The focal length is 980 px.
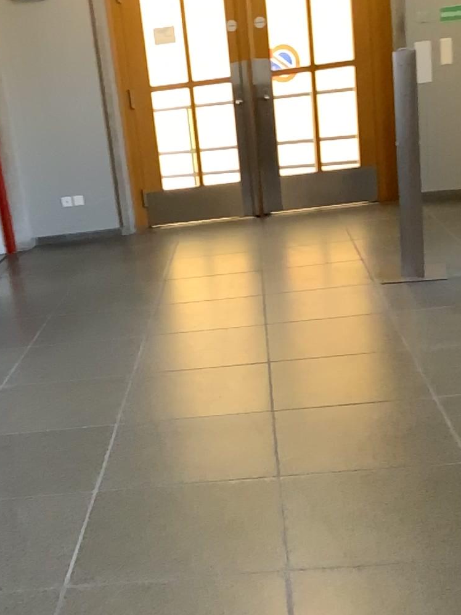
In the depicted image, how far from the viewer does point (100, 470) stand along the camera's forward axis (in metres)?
3.81

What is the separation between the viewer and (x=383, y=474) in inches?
140

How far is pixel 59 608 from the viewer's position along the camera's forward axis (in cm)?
287

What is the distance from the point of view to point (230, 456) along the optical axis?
3832 millimetres

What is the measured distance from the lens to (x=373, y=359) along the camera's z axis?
4771mm

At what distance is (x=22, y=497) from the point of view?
3631 millimetres

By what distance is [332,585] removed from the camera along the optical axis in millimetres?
2862
